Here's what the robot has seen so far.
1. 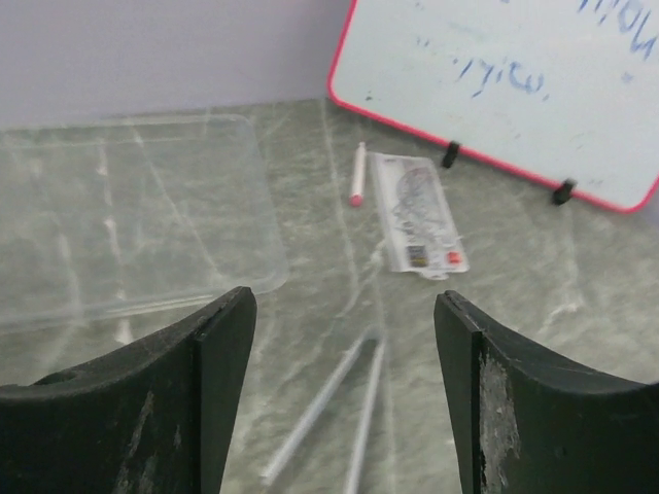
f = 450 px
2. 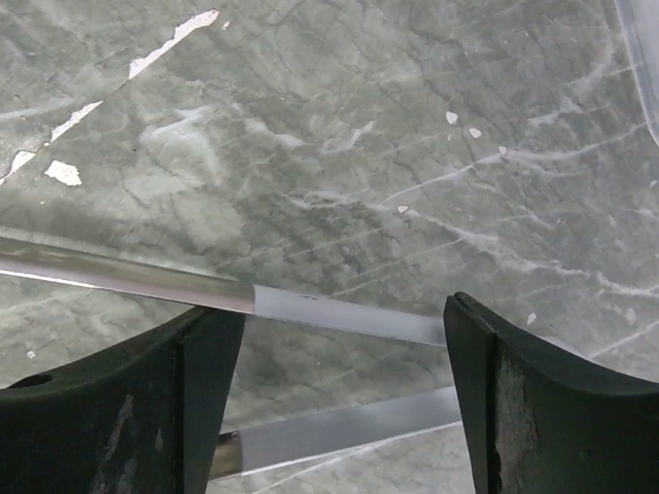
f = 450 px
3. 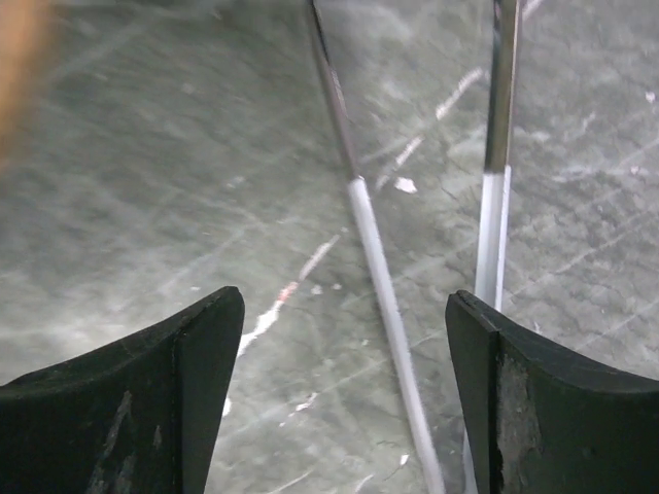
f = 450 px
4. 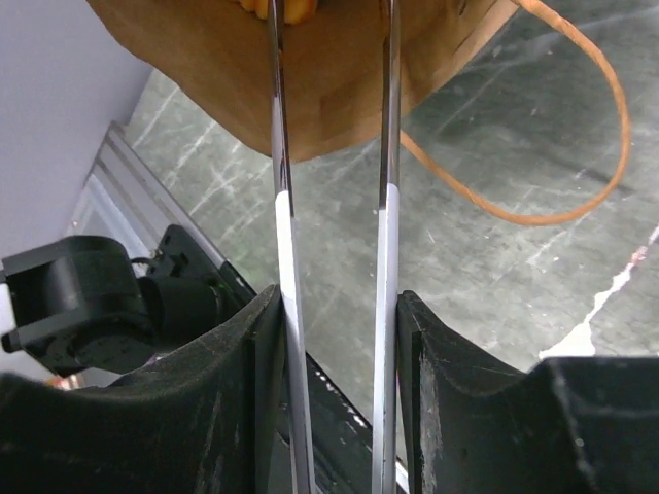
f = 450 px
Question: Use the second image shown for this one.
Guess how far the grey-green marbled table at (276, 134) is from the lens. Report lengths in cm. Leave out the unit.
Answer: 14.2

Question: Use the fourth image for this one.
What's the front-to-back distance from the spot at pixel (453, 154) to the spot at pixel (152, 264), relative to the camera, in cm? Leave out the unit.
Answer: 17.2

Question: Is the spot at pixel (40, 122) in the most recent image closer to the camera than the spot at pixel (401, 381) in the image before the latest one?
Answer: nope

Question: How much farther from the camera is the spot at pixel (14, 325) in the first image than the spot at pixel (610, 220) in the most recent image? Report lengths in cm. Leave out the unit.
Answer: 13.3

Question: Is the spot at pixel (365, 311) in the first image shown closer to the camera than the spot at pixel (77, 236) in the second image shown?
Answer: nope

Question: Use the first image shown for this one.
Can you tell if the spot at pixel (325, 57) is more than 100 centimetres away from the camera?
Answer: nope

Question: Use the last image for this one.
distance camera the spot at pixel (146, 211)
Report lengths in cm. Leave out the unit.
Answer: 49.4

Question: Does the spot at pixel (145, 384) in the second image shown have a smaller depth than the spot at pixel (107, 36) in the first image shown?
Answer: yep

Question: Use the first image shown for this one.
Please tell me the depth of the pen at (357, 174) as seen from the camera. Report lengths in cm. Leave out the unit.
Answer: 51.2

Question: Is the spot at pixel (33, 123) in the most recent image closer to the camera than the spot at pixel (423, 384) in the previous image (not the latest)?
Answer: nope

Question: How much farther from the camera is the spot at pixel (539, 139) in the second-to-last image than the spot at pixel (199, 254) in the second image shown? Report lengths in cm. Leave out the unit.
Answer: 4.6

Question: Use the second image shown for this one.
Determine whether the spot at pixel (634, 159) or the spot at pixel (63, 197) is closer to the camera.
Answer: spot at pixel (63, 197)

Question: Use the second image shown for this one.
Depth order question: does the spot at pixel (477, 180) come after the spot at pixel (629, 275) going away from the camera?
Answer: nope

